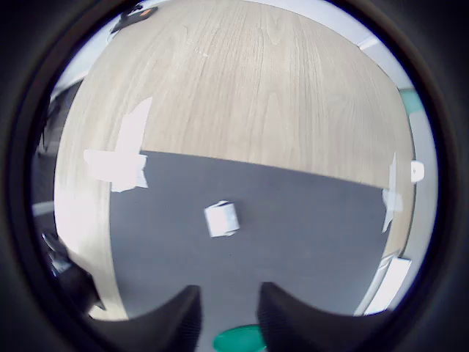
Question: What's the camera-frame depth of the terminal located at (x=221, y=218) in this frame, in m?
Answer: 0.174 m

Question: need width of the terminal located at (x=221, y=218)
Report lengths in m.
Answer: 0.026 m

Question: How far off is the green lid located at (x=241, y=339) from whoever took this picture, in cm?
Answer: 18.4 cm

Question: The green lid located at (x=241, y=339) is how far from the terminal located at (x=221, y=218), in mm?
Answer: 182 mm

